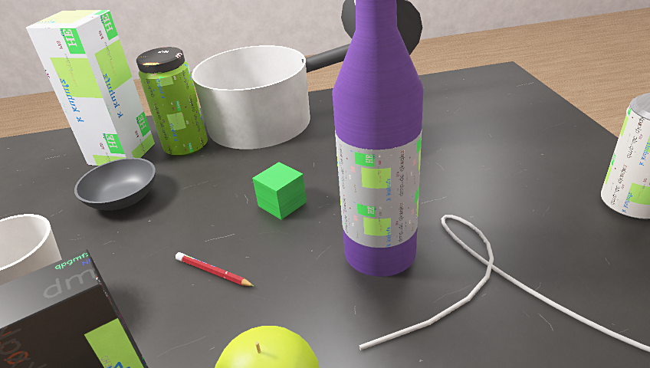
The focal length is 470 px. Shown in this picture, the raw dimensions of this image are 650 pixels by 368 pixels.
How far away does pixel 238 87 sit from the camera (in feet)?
2.64

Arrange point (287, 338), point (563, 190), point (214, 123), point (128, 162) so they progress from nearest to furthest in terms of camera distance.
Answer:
point (287, 338) → point (563, 190) → point (128, 162) → point (214, 123)

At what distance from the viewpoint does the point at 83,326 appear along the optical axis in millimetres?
285

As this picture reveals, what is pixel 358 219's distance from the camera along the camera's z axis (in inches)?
17.34

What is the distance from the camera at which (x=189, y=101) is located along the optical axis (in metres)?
0.66

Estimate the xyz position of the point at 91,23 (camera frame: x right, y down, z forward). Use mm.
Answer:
(-289, -199, 585)

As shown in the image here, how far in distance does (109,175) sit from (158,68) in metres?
0.16

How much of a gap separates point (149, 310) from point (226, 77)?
438 mm

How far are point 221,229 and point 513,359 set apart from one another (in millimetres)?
334

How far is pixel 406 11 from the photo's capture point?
536mm

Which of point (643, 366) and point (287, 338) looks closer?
point (287, 338)

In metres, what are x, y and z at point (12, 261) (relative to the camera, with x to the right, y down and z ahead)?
(-0.309, 0.077, 0.468)

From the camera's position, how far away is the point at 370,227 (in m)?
0.44

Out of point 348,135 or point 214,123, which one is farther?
point 214,123

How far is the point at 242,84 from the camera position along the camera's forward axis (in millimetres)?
804

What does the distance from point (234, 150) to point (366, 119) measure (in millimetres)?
364

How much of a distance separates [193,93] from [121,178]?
15.2 centimetres

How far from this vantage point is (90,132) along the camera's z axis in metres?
0.66

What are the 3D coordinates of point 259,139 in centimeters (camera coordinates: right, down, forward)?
(-9.5, -6.5, 68.7)

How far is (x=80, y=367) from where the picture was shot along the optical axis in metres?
0.30

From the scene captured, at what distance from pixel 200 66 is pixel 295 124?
17.6 centimetres

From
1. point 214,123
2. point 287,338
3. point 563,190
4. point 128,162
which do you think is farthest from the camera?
point 214,123

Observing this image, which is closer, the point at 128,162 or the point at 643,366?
the point at 643,366
